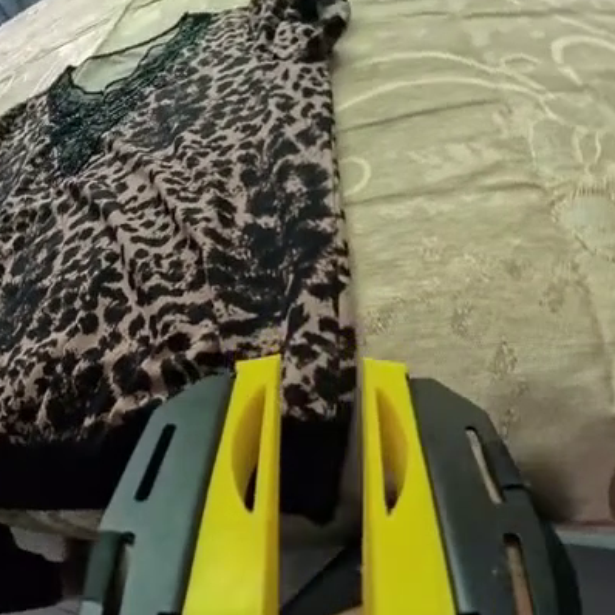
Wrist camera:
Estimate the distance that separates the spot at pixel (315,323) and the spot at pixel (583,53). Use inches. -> 19.0 inches.
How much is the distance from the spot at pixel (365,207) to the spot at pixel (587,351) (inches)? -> 7.9 inches.
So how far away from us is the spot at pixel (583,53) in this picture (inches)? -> 16.5 inches.
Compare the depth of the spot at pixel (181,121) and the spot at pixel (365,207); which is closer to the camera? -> The spot at pixel (365,207).
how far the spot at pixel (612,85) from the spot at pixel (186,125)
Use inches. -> 19.1 inches.
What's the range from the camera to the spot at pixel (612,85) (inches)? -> 14.9 inches.
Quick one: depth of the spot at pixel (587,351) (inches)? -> 9.5 inches.
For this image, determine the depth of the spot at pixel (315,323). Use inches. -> 11.2 inches.
